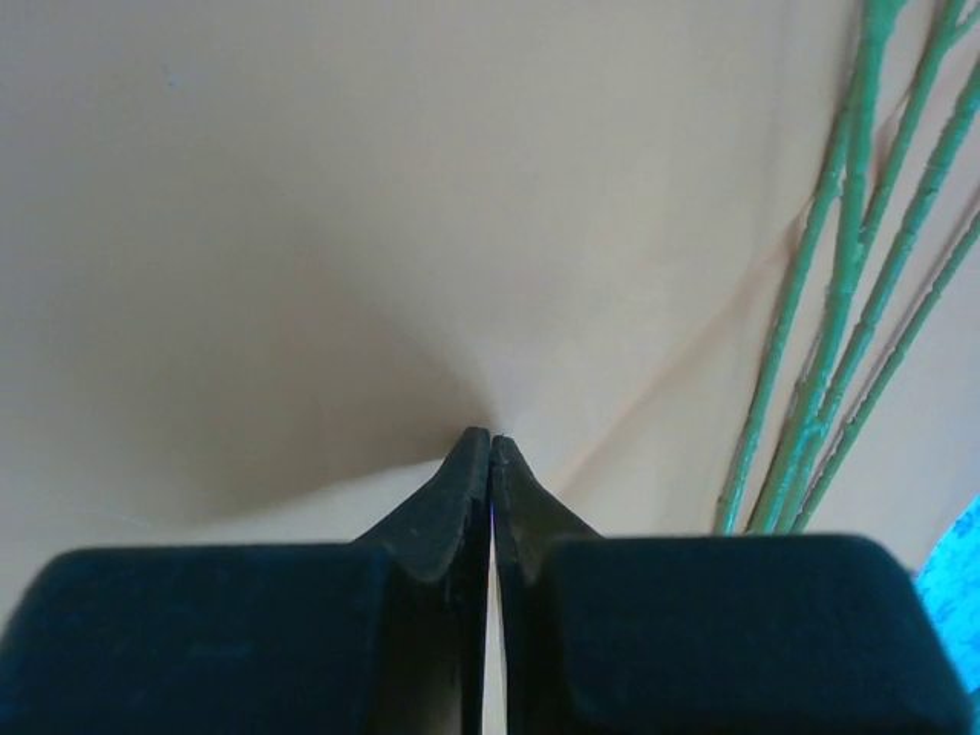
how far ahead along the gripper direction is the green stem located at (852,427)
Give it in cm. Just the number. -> 6.3
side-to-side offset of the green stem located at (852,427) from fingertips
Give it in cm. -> right: 15.3
